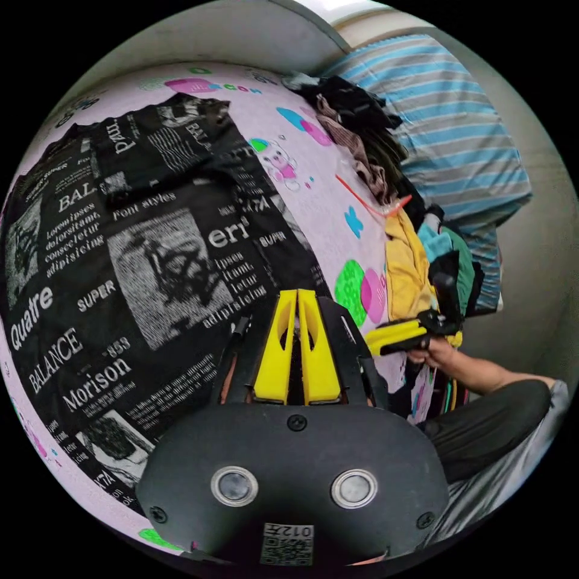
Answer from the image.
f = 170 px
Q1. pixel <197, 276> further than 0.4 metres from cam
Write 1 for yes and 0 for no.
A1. 0

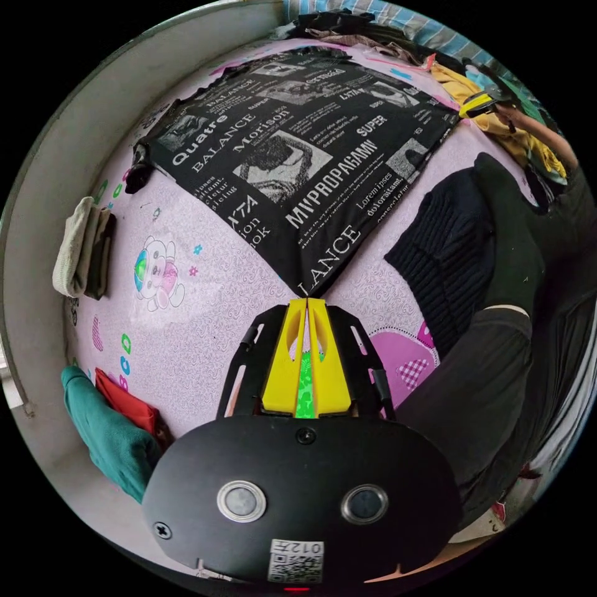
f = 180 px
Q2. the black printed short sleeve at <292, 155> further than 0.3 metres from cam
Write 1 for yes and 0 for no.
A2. 0

